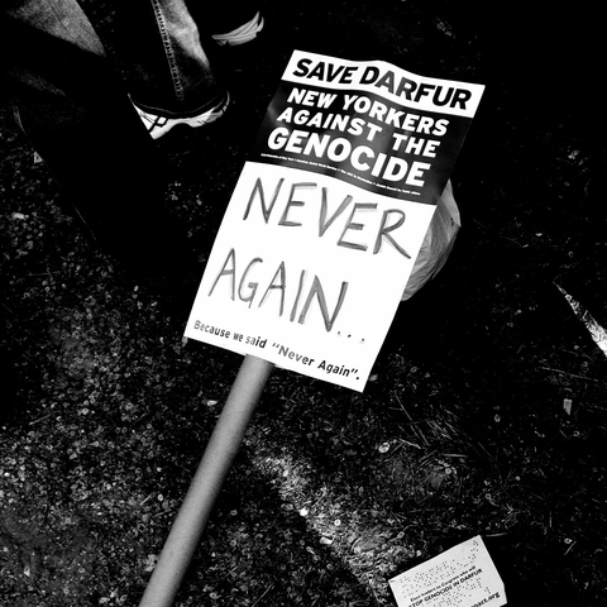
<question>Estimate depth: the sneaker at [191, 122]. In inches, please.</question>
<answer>65.8 in</answer>
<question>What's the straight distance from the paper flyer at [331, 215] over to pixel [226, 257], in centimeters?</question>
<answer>14.7 cm</answer>
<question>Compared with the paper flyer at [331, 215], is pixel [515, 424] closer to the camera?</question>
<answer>no</answer>
